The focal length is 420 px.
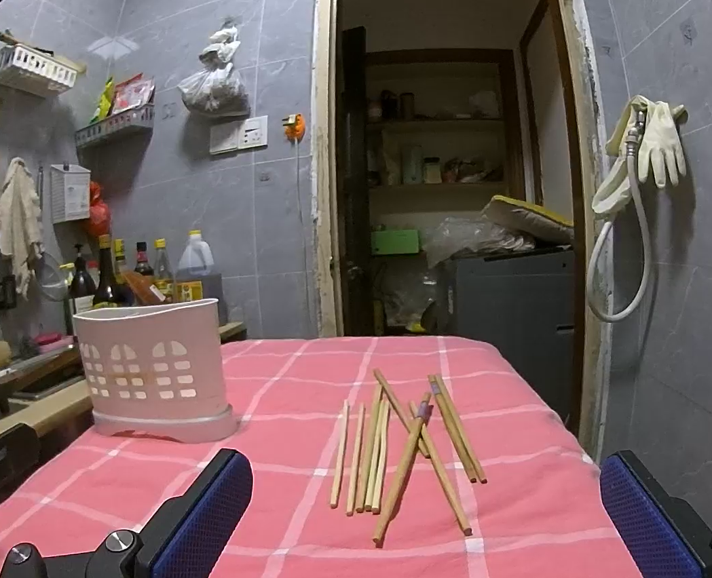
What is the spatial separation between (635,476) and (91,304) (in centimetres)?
116.5

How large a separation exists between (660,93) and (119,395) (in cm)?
115.6

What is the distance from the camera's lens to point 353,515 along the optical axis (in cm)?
23.0

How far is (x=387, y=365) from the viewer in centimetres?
54.7

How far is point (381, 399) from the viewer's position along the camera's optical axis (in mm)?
439

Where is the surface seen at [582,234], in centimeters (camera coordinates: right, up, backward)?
(60.9, 16.3, -101.8)

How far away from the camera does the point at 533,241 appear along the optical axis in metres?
1.42

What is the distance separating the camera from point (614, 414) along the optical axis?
95.0 centimetres

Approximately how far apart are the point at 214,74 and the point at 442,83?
5.324 ft

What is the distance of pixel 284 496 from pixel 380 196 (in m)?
2.15

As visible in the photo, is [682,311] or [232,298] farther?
[232,298]

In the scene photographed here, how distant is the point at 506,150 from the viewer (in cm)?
212.1

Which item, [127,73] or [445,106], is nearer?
[127,73]

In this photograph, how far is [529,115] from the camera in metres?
1.96

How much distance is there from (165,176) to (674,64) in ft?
4.36

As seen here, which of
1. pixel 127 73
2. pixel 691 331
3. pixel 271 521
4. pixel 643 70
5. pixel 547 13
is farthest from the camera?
pixel 547 13

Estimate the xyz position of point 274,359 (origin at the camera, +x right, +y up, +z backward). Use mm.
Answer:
(-120, -99, -595)

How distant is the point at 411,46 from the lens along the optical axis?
2.10m

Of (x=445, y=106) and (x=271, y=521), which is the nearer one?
(x=271, y=521)

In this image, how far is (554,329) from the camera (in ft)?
4.37

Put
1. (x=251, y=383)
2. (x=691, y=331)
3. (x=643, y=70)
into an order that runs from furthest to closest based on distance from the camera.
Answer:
(x=643, y=70) → (x=691, y=331) → (x=251, y=383)

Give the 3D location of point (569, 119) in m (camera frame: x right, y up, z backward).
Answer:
(0.591, 0.510, -1.021)

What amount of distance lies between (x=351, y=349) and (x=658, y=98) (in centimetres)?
90.7
